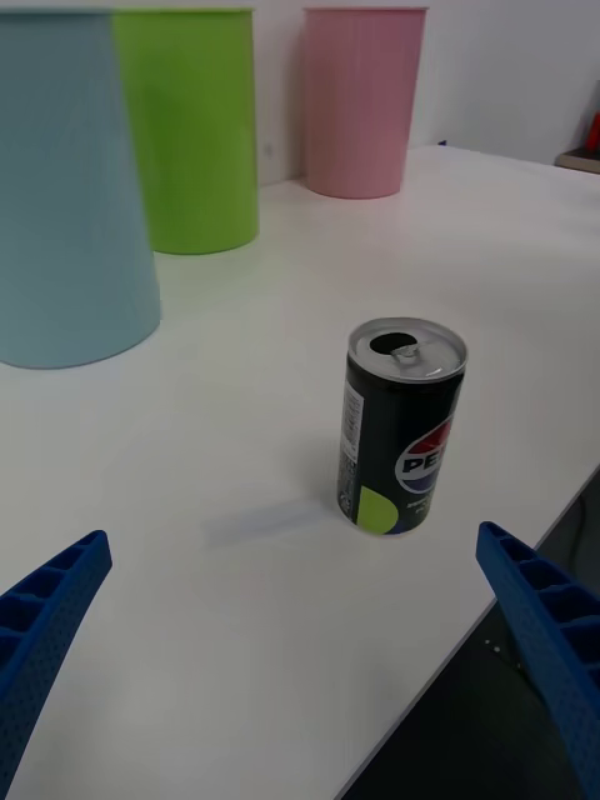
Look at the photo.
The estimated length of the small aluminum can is 11.4 cm.
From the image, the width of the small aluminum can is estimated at 5.0 cm.
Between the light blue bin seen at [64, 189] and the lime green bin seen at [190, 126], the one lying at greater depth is the lime green bin.
